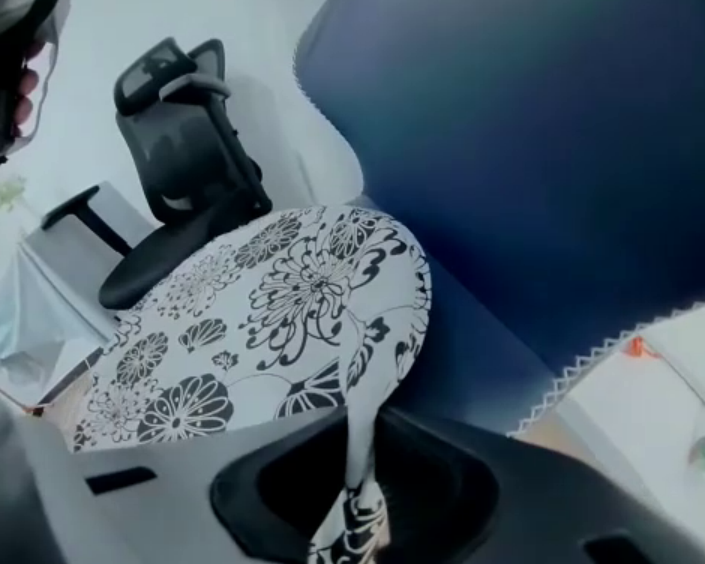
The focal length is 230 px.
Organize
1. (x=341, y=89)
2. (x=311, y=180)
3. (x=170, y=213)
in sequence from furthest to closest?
(x=170, y=213), (x=311, y=180), (x=341, y=89)

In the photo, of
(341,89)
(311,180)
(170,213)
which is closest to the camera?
(341,89)

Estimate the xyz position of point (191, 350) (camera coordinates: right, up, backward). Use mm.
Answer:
(-161, -65, -192)

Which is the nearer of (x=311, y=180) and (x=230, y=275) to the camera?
(x=230, y=275)

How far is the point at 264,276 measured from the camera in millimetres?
234

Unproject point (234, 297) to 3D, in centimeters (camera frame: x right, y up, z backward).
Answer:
(-12.7, -1.6, -22.8)

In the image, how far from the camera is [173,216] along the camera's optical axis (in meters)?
0.791

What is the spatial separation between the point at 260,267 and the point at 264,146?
874 millimetres

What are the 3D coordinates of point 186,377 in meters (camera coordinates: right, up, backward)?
(-0.152, -0.084, -0.169)

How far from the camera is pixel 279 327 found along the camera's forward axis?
183 millimetres

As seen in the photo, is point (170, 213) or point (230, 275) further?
point (170, 213)

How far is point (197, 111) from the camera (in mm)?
613

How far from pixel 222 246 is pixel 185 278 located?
7.0 cm

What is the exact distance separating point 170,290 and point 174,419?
191mm

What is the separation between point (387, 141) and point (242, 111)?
37.78 inches

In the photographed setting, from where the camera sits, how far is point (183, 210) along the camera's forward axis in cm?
79.1

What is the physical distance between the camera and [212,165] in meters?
0.716

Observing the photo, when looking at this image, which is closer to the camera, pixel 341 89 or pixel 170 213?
pixel 341 89

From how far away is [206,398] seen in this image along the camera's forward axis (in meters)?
0.153

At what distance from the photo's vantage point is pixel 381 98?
180 mm

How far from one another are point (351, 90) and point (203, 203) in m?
0.835

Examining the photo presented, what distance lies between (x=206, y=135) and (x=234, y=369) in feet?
2.894

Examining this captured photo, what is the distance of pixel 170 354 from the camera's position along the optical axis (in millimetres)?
192
